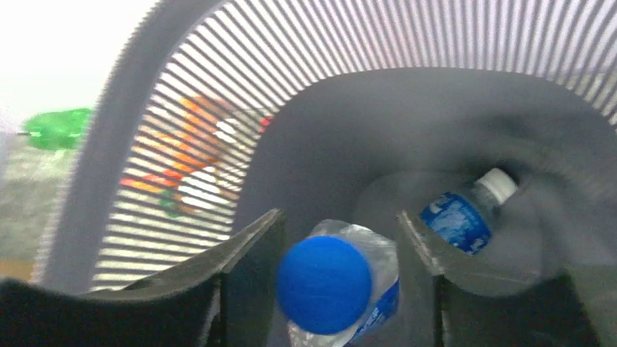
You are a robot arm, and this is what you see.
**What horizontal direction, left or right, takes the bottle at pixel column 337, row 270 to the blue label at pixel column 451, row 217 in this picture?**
right

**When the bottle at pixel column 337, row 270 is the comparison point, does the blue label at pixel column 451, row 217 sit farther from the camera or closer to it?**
farther

